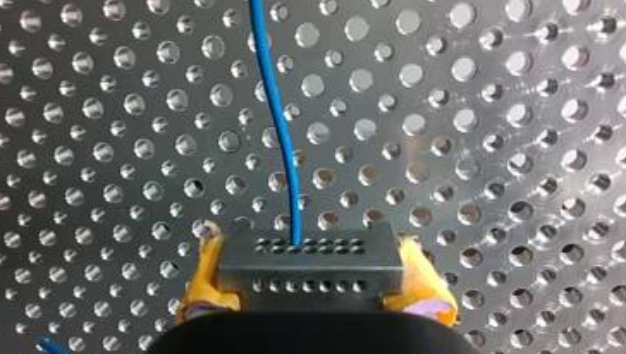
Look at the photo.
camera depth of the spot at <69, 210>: 24.8 centimetres
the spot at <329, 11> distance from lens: 20.9 centimetres
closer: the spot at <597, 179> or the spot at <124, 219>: the spot at <597, 179>
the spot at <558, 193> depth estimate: 21.4 centimetres
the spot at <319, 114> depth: 21.8 centimetres
